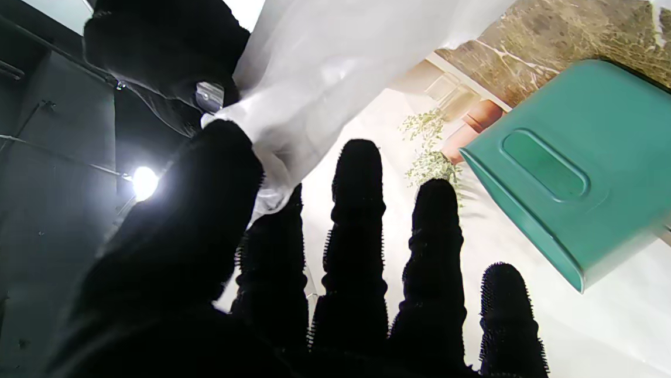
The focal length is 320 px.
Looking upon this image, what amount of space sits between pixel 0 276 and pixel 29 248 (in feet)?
0.821

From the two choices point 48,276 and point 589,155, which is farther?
point 48,276

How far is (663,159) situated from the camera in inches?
9.41

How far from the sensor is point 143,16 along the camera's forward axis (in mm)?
163

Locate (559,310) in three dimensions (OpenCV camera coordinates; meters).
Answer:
(0.375, 0.204, 0.530)

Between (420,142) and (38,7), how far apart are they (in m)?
4.728

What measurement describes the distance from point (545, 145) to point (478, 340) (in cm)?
44.9

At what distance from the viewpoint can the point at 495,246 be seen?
2.066ft

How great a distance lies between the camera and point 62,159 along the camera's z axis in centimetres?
291.9

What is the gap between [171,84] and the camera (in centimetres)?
14.1

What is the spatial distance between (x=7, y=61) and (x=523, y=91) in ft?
15.490

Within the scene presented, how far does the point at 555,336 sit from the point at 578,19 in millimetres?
478

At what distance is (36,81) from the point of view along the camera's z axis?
328.7 cm

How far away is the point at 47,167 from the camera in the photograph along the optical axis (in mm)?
2825

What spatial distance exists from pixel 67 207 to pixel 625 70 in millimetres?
3528

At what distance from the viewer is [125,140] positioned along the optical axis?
327.4 centimetres

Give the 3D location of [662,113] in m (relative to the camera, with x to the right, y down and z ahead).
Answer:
(0.254, -0.058, 0.247)

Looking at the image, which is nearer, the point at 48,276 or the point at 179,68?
the point at 179,68

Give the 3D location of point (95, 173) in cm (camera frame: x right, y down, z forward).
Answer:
(-225.5, -14.3, 296.3)

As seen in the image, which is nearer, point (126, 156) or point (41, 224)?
point (41, 224)

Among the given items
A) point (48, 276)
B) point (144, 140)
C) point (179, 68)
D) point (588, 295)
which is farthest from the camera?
point (144, 140)

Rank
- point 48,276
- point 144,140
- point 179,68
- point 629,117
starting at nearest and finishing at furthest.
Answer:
point 179,68, point 629,117, point 48,276, point 144,140

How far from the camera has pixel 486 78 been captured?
2.035 feet
